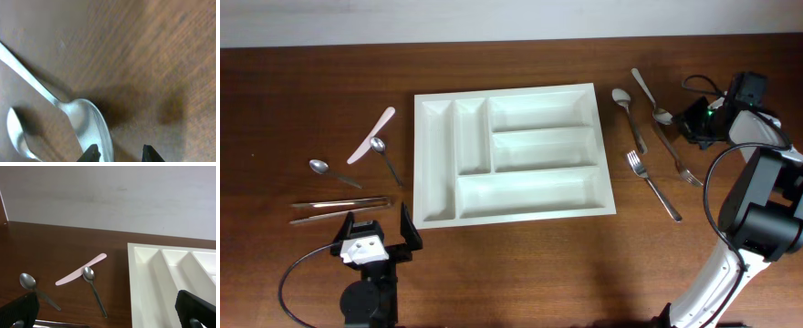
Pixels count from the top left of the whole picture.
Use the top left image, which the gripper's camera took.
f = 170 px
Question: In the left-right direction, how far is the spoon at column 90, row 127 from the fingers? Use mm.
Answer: Left 22 mm

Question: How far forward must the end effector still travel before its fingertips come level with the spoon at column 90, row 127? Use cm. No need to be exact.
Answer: Approximately 4 cm

